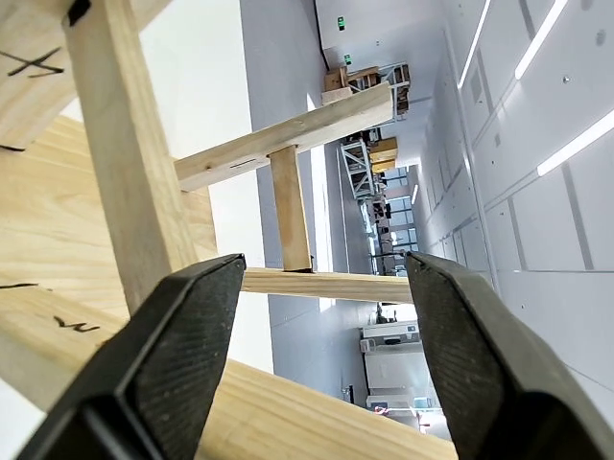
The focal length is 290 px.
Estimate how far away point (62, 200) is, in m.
0.193
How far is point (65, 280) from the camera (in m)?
0.186
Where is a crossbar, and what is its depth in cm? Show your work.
Position in the image: (326, 284)
Edges: (326, 297), (329, 272)
Span in pixels = √((329 − 326)² + (297 − 272)²) = 25 px
Real span ≈ 2.1 cm
Depth = focal length × real span / span in pixels = 290 × 2.1 / 25 = 24.4 cm
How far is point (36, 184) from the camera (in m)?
0.180
